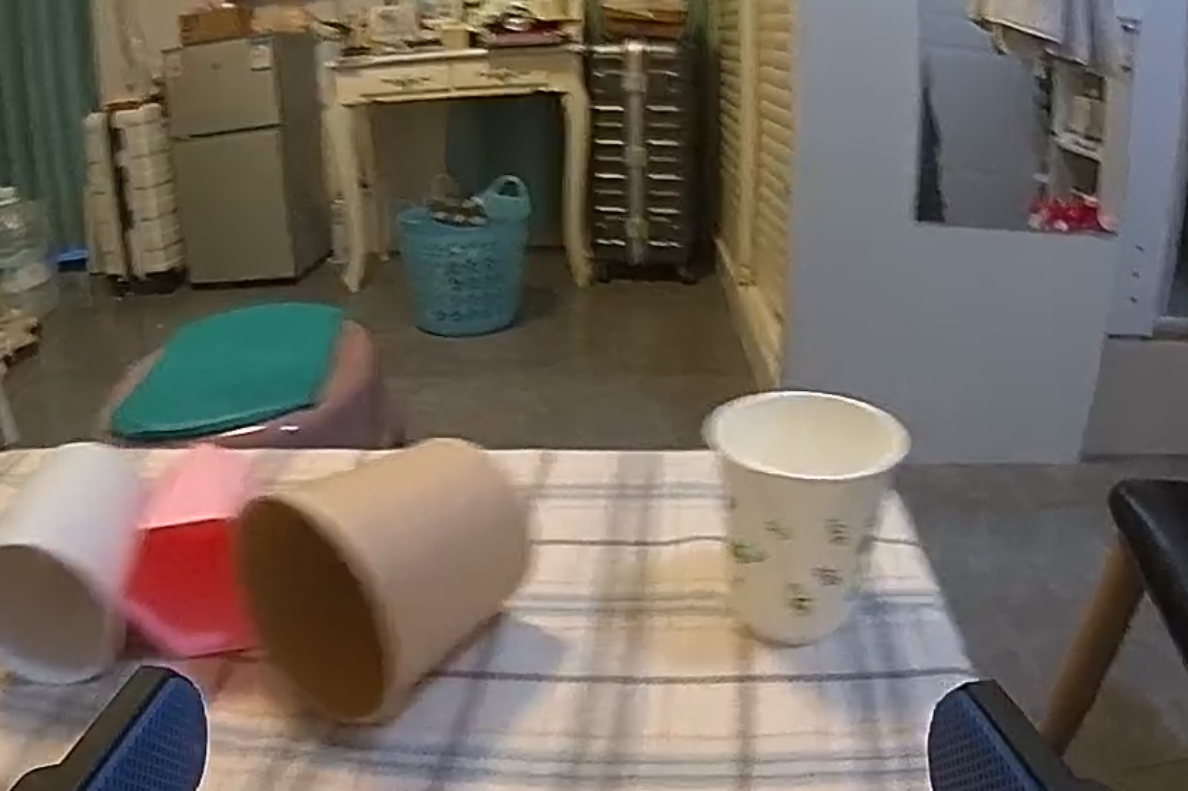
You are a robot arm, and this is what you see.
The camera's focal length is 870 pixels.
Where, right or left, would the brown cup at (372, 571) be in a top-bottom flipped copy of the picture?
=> left
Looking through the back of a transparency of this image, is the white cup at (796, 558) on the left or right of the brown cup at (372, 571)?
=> left
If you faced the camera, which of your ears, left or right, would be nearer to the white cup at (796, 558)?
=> left
